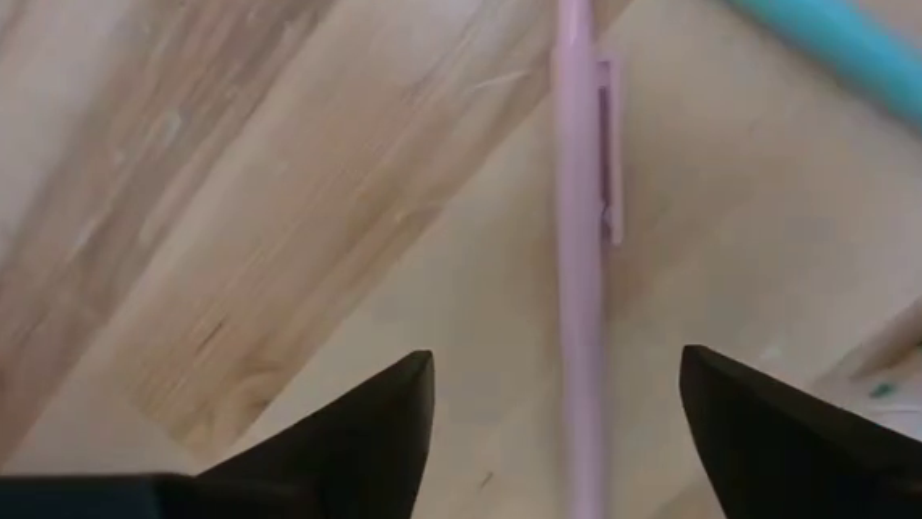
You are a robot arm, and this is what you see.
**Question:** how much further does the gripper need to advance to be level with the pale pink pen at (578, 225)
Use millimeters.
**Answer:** 12 mm.

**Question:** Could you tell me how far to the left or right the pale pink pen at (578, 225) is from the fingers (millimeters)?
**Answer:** 5 mm right.

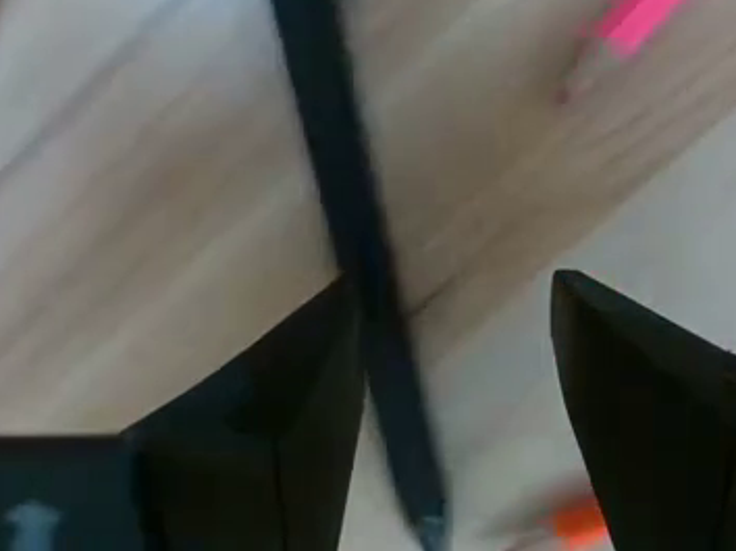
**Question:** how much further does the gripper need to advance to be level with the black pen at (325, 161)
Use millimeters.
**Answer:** 10 mm.

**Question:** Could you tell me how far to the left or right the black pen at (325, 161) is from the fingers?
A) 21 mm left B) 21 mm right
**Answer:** A

